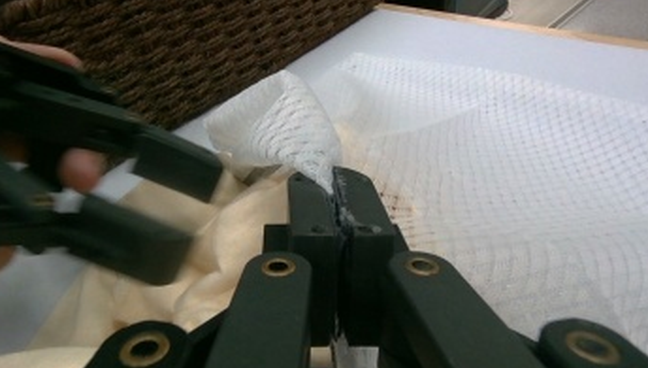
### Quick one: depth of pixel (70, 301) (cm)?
21.6 centimeters.

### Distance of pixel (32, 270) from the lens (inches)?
9.3 inches.

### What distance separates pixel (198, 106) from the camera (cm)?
33.3 centimeters.

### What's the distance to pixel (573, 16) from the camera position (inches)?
65.5 inches.

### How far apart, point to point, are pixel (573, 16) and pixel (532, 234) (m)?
1.831 meters.

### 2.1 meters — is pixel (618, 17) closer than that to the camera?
Yes.

